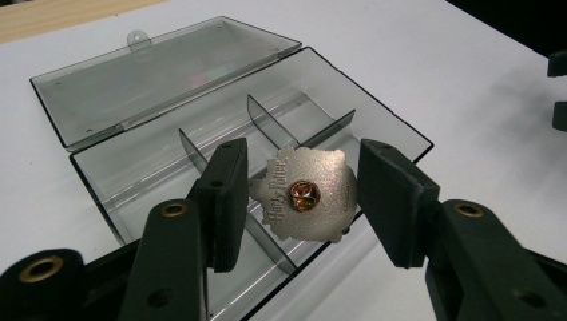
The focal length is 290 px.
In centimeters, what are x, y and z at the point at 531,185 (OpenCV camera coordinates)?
(21.1, 2.1, 24.5)

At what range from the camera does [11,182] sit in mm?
186

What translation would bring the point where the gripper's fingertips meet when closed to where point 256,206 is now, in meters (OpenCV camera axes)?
(-0.028, 0.023, 0.080)

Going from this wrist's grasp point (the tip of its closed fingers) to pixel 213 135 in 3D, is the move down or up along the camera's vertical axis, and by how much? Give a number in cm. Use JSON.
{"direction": "up", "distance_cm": 2.7}

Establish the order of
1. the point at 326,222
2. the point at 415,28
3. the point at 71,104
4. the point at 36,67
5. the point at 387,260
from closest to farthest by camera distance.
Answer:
1. the point at 326,222
2. the point at 387,260
3. the point at 71,104
4. the point at 36,67
5. the point at 415,28

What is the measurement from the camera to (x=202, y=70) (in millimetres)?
264

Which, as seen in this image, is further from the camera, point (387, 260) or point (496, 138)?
point (496, 138)

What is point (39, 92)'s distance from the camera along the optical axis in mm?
214

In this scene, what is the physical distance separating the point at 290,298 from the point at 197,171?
0.345 feet

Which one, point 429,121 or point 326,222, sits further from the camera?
point 429,121

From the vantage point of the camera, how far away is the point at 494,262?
5.5 cm

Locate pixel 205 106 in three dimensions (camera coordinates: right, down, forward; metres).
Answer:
(-0.064, -0.045, 0.237)

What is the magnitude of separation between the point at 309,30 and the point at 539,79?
27.8cm

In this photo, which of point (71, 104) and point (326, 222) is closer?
point (326, 222)

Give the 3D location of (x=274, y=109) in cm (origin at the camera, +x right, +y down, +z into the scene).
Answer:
(-0.8, -4.4, 24.8)

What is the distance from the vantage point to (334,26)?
0.337m

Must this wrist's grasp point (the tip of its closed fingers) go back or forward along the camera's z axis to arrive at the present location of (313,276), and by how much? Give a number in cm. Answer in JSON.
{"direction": "forward", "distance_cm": 6.5}

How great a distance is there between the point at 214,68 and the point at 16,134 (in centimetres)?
15.5

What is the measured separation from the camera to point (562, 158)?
0.270 metres

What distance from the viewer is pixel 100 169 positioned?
0.197 m

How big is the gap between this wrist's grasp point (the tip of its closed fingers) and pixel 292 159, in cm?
1.4

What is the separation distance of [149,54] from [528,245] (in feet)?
1.148

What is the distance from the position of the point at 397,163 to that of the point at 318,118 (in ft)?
0.553

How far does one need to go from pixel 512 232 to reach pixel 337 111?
0.530ft

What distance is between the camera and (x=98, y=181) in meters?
0.193

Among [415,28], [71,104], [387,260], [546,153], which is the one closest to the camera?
[387,260]

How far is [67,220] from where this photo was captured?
0.178m
